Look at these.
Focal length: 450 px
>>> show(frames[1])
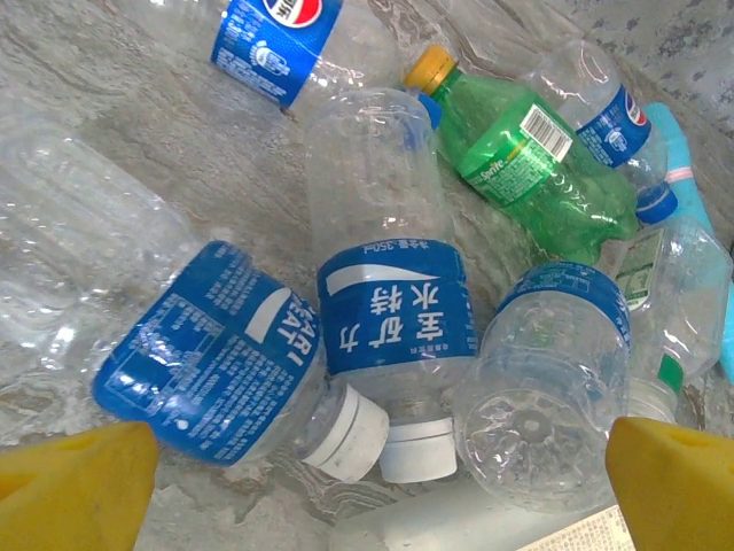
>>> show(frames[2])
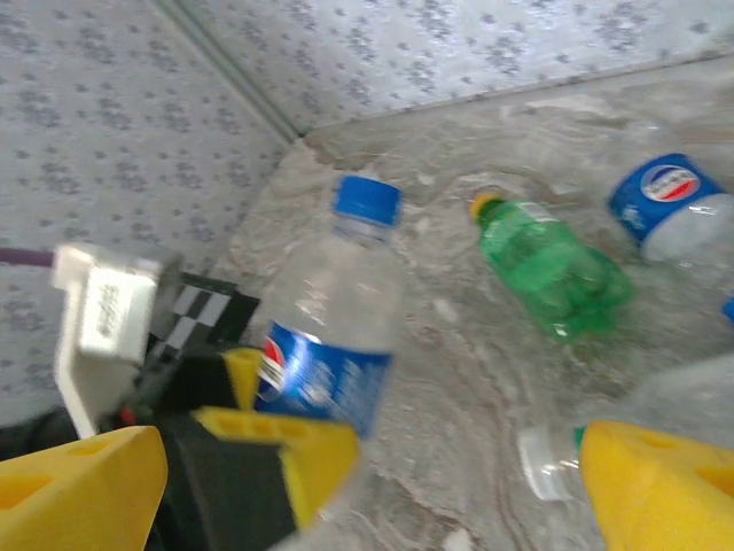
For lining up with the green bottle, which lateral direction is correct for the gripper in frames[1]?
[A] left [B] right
[B] right
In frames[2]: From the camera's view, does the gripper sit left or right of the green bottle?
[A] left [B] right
[A] left
